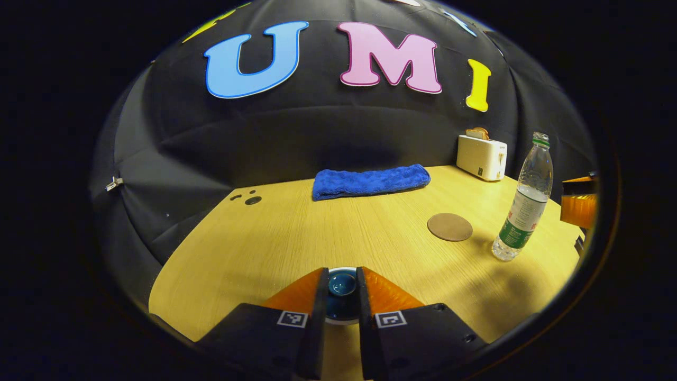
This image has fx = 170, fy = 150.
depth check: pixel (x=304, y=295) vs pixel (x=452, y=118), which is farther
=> pixel (x=452, y=118)
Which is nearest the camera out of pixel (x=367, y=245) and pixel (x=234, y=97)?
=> pixel (x=367, y=245)
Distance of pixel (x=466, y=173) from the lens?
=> 20.4 inches
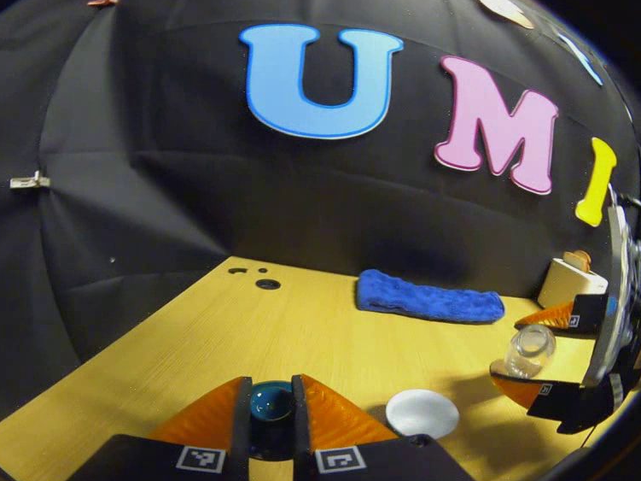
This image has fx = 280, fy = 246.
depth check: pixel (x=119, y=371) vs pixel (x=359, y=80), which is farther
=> pixel (x=359, y=80)
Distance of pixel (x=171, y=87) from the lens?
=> 18.2 inches
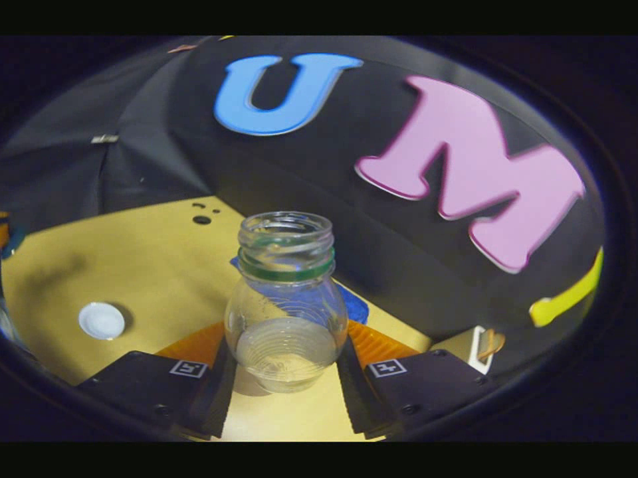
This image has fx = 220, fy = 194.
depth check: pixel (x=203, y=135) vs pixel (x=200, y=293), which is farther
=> pixel (x=203, y=135)
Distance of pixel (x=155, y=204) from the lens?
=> 19.8 inches
